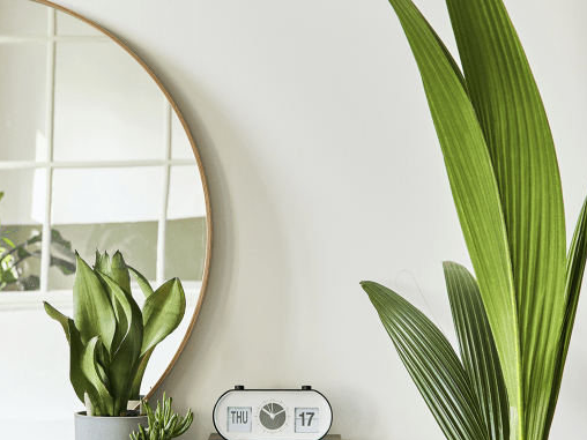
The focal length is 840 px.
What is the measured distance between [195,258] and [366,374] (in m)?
0.40

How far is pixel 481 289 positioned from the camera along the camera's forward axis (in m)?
1.32

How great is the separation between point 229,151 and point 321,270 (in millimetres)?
298

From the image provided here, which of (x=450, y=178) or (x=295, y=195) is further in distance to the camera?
(x=295, y=195)

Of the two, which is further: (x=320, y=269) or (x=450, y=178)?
(x=320, y=269)

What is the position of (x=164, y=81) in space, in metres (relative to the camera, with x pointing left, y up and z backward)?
(0.26, 0.28, -1.67)

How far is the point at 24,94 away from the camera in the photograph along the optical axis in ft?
5.38

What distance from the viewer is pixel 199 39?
1.68 metres

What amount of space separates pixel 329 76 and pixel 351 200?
0.82 feet

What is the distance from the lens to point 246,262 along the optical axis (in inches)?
65.2

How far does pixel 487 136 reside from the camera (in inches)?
50.1

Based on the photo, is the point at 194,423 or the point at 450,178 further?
the point at 194,423

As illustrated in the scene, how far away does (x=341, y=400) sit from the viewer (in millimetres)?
1649

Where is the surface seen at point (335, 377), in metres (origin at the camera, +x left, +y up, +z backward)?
(-0.08, -0.31, -1.65)

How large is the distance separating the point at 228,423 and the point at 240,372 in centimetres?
13

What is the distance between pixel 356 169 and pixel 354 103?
130 millimetres

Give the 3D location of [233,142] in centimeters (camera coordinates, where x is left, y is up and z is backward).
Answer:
(12, 15, -167)

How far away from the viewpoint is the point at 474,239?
1.31m

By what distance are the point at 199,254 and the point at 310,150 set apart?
0.99 feet

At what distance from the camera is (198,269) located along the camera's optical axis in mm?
1622

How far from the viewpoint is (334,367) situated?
1.65 m
